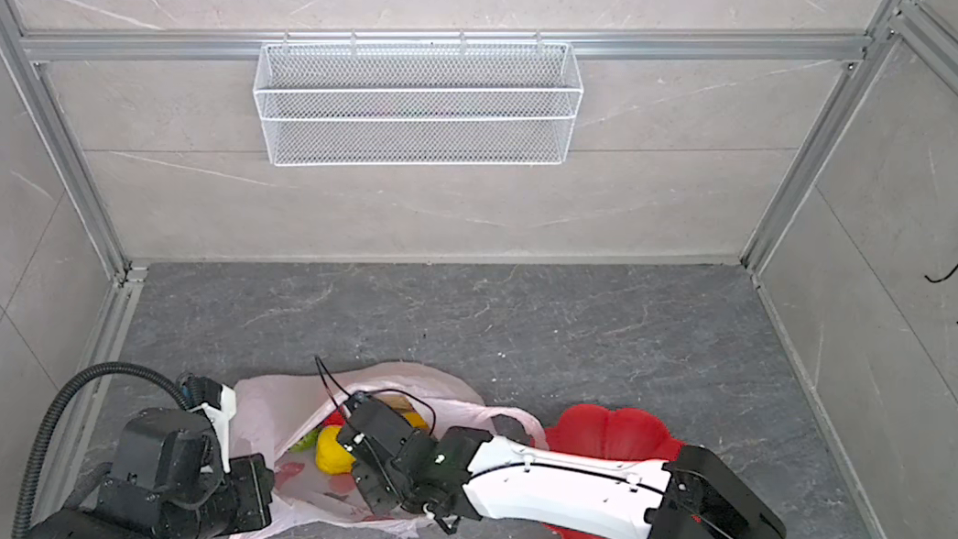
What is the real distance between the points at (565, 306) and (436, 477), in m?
0.623
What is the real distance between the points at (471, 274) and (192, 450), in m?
0.777
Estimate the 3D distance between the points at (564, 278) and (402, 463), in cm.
65.9
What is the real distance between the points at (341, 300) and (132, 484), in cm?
70.7
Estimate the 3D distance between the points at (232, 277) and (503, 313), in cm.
49.5
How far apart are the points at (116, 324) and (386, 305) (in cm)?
47.7
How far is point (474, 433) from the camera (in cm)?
64.9
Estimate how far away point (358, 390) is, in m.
0.793
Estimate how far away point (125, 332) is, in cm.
113.9
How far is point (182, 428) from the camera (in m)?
0.513
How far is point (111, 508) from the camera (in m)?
0.503
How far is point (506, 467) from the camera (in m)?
0.596
